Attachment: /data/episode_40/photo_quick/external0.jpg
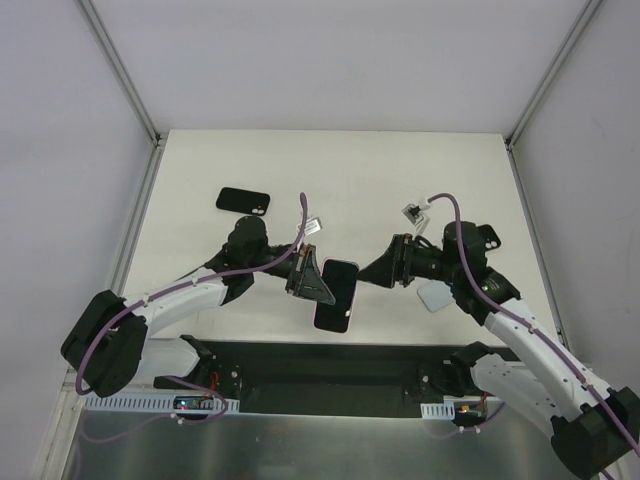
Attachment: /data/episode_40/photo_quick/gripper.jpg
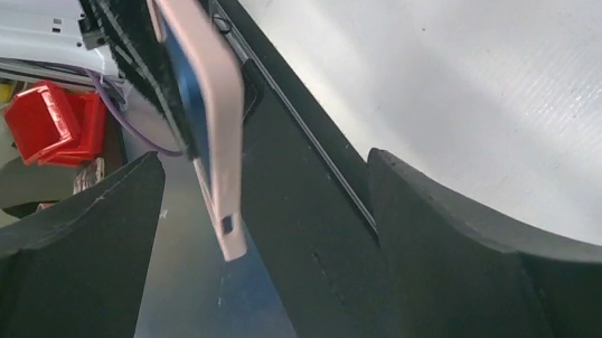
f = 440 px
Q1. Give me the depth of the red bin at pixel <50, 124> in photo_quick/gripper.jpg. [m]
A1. The distance from the camera to the red bin at pixel <50, 124> in photo_quick/gripper.jpg comes out to 0.816 metres.

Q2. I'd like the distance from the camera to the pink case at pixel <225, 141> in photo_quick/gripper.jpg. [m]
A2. From the lens, the pink case at pixel <225, 141> in photo_quick/gripper.jpg is about 0.151 metres away.

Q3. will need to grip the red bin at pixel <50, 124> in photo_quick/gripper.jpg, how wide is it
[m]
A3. Measured across, the red bin at pixel <50, 124> in photo_quick/gripper.jpg comes to 0.211 metres.

